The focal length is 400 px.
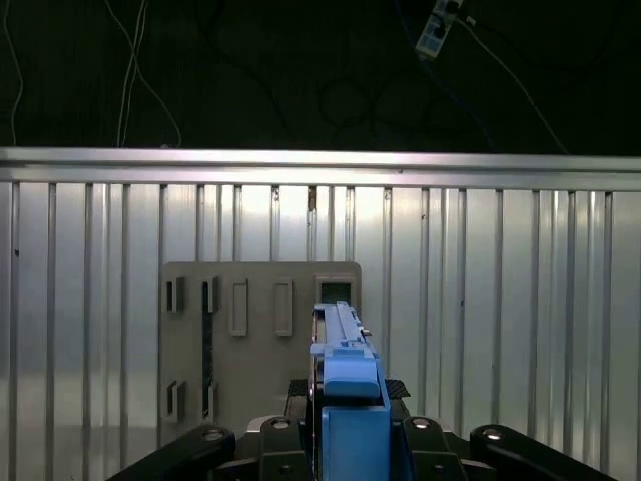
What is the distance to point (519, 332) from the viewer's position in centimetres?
42.5

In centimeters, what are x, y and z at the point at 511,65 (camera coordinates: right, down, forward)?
(60.1, -55.7, 122.3)

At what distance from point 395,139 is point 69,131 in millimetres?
1000

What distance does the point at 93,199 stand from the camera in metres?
0.42

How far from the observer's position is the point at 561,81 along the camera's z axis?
4.007ft

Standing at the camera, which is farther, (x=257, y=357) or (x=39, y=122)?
(x=39, y=122)

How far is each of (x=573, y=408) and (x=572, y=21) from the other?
1.29m

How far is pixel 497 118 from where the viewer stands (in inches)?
47.80

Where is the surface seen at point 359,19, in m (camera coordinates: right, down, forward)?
(0.126, -0.692, 1.211)

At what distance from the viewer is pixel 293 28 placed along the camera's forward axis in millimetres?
1209

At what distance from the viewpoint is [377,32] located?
3.977 feet

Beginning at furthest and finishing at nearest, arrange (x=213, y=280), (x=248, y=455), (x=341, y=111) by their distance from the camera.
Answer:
1. (x=341, y=111)
2. (x=213, y=280)
3. (x=248, y=455)

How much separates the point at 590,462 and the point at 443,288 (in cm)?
24.7

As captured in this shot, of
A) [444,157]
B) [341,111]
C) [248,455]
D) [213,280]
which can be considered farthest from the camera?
[341,111]

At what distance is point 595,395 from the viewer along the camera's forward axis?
1.393 ft

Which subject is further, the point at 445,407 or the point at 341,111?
the point at 341,111

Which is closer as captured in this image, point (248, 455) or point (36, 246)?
point (248, 455)

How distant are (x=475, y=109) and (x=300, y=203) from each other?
1008 mm

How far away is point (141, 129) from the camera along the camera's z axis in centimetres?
120.5

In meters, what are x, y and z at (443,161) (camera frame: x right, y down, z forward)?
(0.133, -0.088, 0.421)

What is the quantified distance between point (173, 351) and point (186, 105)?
988 mm

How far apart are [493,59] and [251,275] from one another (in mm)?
1183

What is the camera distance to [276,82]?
3.964 feet
